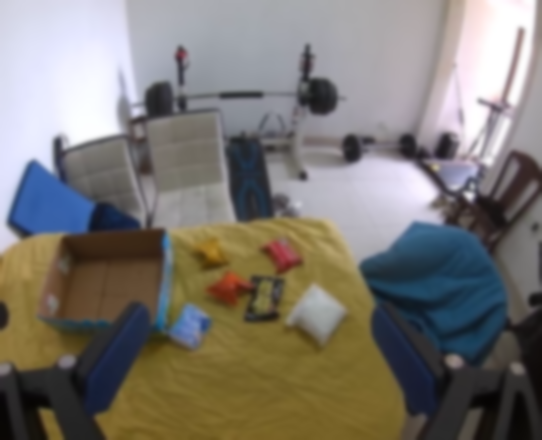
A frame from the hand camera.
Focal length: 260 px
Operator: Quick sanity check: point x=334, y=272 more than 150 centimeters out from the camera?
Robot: no
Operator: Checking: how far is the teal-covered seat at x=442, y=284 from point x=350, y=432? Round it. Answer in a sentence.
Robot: The Euclidean distance from the teal-covered seat at x=442, y=284 to point x=350, y=432 measures 50 centimeters.
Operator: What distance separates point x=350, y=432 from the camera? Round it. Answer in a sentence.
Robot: The z-distance from the camera to point x=350, y=432 is 40 centimeters.
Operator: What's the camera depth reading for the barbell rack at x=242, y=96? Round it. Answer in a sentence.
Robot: From where the picture was taken, the barbell rack at x=242, y=96 is about 185 centimeters away.
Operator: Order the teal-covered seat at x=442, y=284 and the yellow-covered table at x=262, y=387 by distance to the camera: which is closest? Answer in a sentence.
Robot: Looking at the teal-covered seat at x=442, y=284 and the yellow-covered table at x=262, y=387, the camera sits closer to the yellow-covered table.
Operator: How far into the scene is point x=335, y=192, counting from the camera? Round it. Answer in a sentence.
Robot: Point x=335, y=192 lies at roughly 213 centimeters from the camera.
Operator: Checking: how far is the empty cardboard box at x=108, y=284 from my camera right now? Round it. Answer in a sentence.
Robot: From where the picture was taken, the empty cardboard box at x=108, y=284 is about 60 centimeters away.
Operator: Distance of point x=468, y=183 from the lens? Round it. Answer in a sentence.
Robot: The depth of point x=468, y=183 is 203 centimeters.
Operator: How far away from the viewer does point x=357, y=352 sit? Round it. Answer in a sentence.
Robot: From the viewpoint of this photo, point x=357, y=352 is 52 centimeters away.
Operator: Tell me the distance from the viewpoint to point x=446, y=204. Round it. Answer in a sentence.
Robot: The picture puts point x=446, y=204 at a depth of 207 centimeters.
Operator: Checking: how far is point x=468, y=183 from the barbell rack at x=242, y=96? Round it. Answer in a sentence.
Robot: The 3D distance between point x=468, y=183 and the barbell rack at x=242, y=96 comes to 221 centimeters.
